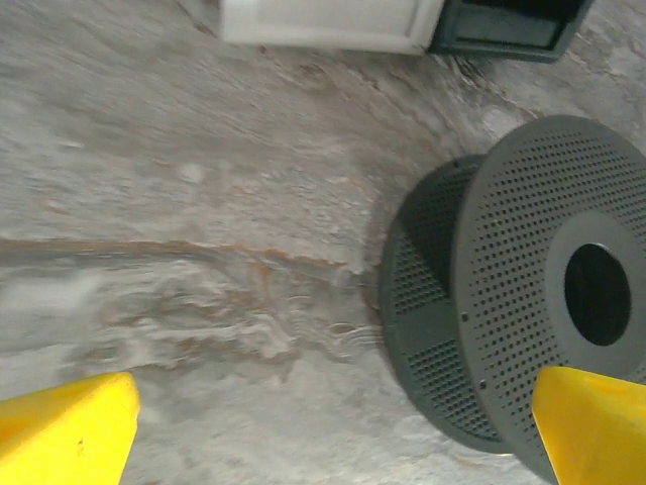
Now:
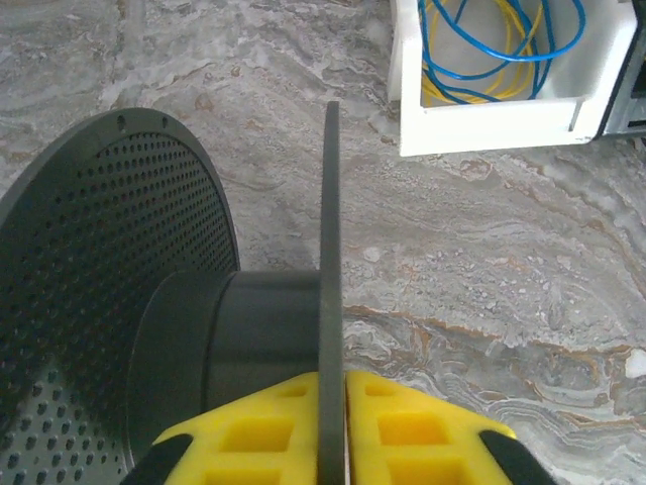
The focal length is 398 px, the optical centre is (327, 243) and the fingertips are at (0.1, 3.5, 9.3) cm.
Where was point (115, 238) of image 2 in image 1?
out of view
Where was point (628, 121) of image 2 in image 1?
[456, 36]
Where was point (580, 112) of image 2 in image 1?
[417, 15]
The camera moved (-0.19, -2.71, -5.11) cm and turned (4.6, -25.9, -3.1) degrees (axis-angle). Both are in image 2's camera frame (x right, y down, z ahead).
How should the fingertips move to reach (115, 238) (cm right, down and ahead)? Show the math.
In image 1: out of view, so can't triangulate
Depth by eye ~ 11.9 cm
Right of the camera = (x - centre x) * depth / focal length = (115 - 327) * 11.9 / 398 = -6.3 cm
Down from the camera = (y - centre y) * depth / focal length = (238 - 243) * 11.9 / 398 = -0.1 cm
Offset = (right, down, depth) - fingertips = (-6.3, -0.1, 11.9) - (0.1, 3.5, 9.3) = (-6.4, -3.6, 2.6) cm
If I closed now, would that point be between the fingertips? no
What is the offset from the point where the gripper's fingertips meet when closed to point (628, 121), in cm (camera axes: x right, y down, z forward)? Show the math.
In image 1: (456, 36)
Lens distortion: small
With the camera's turn undone = (456, 36) rotated by (-4.6, 25.9, 3.1) degrees = (711, 32)
Parallax in y = 32 - 121 = -89 px
Pixels from centre = 32 - 243 = -211 px
Depth = (focal length * move down - pixels from centre * move ahead) / parallax = (398 * (-2.71) - (-211) * (-5.11)) / (-89) = (-1078.58 - 1078.21) / (-89) = -2156.79 / (-89) = 24.2 cm
Right of the camera ~ 18.5 cm
Down from the camera ~ -7.5 cm
Offset = (right, down, depth) - fingertips = (18.5, -7.5, 24.2) - (0.1, 3.5, 9.3) = (18.4, -11.0, 14.9) cm
If I closed now, would that point be between the fingertips? no
